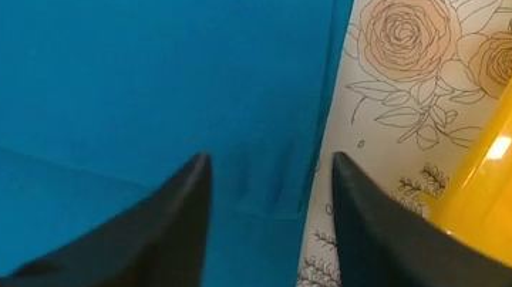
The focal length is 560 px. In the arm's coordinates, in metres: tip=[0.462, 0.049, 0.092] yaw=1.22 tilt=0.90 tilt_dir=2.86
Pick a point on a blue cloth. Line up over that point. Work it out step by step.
Blue cloth: pixel (33, 54)
Where the gripper would land: (287, 146)
Error right in the image ≈ -0.106 m
Error up in the image ≈ 0.037 m
Image right, in the arm's axes = (cos(yaw), sin(yaw)) = (cos(1.22), sin(1.22)) = (0.344, 0.939)
Image up, in the arm's axes = (-sin(yaw), cos(yaw)) = (-0.939, 0.344)
Move = error right × image right + error up × image up = -0.106 × (0.344, 0.939) + 0.037 × (-0.939, 0.344) = (-0.071, -0.087) m
Target = tip + move = (0.462, 0.049) + (-0.071, -0.087) = (0.391, -0.038) m
Length of the move = √((-0.071)² + (-0.087)²) = 0.112 m
Lined up already (within 0.02 m)? 0.112 ≥ 0.02, so no
